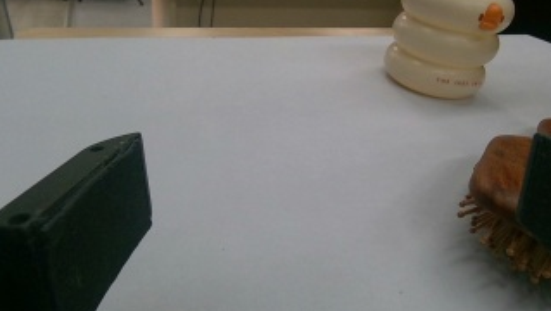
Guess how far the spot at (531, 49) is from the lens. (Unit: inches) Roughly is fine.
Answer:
Somewhere near 22 inches.
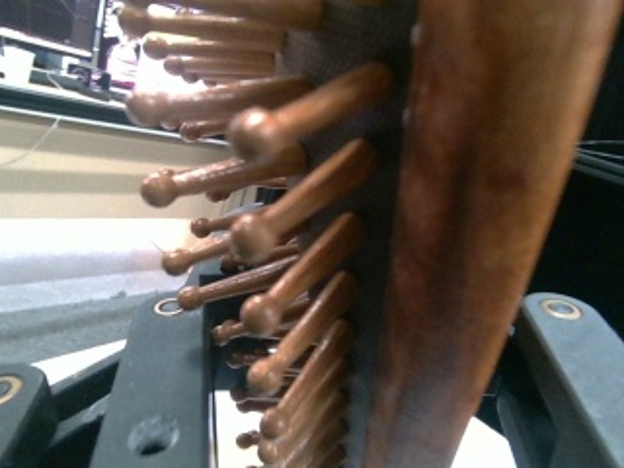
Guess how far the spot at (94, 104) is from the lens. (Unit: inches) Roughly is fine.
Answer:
Somewhere near 40 inches.
